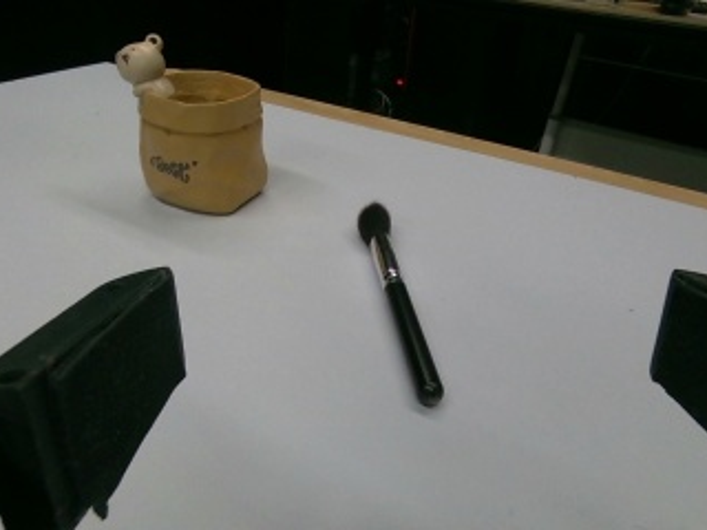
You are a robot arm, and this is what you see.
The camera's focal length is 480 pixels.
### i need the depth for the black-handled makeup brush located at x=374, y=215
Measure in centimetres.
approximately 29.9 centimetres

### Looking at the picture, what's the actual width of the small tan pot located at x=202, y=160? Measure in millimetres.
approximately 77 millimetres

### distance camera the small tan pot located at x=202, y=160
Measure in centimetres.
approximately 30.1 centimetres

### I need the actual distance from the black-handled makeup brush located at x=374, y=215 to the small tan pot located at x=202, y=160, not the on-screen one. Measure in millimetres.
approximately 114 millimetres

